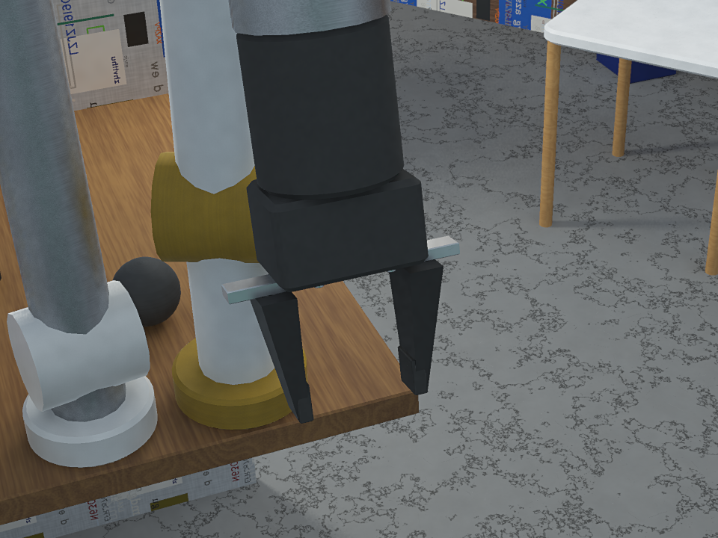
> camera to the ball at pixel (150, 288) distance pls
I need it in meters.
1.31
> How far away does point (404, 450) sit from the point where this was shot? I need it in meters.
2.30
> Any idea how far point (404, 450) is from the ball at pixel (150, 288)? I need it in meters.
1.07
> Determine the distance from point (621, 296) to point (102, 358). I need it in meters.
1.71
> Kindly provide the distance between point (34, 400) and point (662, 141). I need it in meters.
2.34
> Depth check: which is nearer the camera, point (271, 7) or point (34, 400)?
point (271, 7)
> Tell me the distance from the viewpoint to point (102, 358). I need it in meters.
1.14
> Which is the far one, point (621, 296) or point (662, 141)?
point (662, 141)
